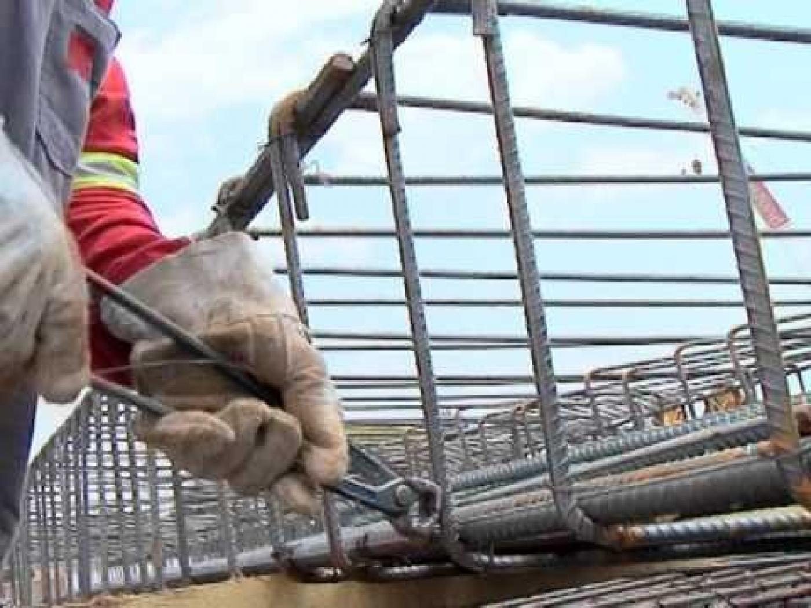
Tell me how far into the scene the beige work glove seen at [211, 400] sits, measured from the camera.
Options: 0.88 metres | 0.54 metres | 0.33 metres | 1.44 metres
1.44 metres
what depth is the point at [276, 332] at
Options: 3.09 metres | 0.32 metres | 0.69 metres | 1.46 metres
1.46 metres
Give the 3D distance separating the pliers seen at [354, 486] and the point at [104, 231].
Options: 0.05 metres | 0.11 metres | 0.24 metres | 0.02 metres
0.24 metres
I'd like the distance from the camera to the pliers.
Options: 1.60 metres | 1.11 metres
1.60 metres
Please tell me the depth of the point at [630, 497] as seen from the camera.
Options: 0.61 metres | 0.99 metres | 1.60 metres
1.60 metres
the depth at the point at [113, 344]?
Options: 2.71 metres | 4.87 metres | 1.51 metres | 8.75 metres
1.51 metres
Range to the point at [104, 231]?
Options: 3.36 metres | 1.05 metres | 2.28 metres | 1.55 metres
1.55 metres
